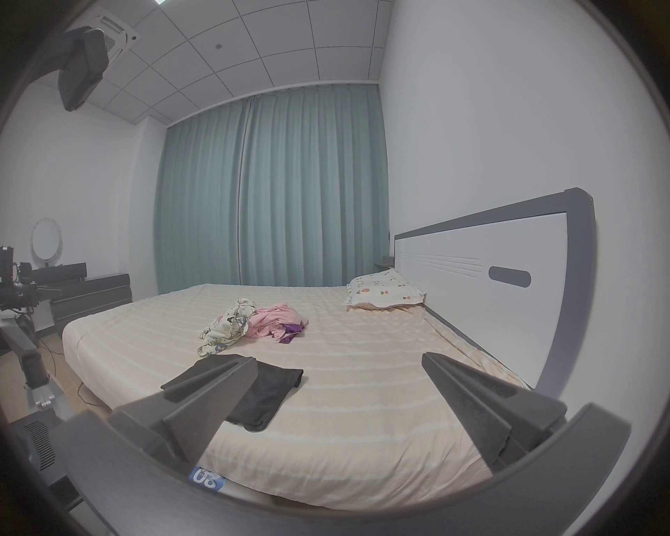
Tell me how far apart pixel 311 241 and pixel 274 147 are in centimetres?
121.0

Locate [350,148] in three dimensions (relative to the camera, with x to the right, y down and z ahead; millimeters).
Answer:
(175, -1324, 1770)

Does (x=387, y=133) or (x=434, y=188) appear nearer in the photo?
(x=434, y=188)

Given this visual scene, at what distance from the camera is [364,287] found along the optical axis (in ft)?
3.63

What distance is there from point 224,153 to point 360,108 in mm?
1752

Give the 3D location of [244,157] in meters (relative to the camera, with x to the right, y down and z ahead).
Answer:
(-1.070, -1.318, 1.815)

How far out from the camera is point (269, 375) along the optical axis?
15.45 inches

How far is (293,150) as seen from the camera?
5.879 ft

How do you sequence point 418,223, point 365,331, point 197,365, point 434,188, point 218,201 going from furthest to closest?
1. point 218,201
2. point 418,223
3. point 434,188
4. point 365,331
5. point 197,365

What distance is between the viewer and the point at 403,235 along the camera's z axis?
1.30 meters

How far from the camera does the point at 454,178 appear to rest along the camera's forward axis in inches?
24.61

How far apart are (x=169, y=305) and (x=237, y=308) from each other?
807 millimetres

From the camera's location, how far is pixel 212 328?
0.55 metres

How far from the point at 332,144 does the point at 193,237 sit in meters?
2.06

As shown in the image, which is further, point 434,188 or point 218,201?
point 218,201

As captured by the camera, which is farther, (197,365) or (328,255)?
(328,255)

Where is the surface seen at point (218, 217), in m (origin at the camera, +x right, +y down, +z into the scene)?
(-1.395, -0.621, 1.915)

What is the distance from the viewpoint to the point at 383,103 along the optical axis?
1.61 meters

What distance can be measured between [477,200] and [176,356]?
1151mm

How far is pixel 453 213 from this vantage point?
659 millimetres

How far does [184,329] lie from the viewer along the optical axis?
2.138ft

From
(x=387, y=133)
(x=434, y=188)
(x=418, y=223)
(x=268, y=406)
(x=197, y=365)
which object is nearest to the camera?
(x=268, y=406)

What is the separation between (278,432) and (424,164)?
1279 millimetres
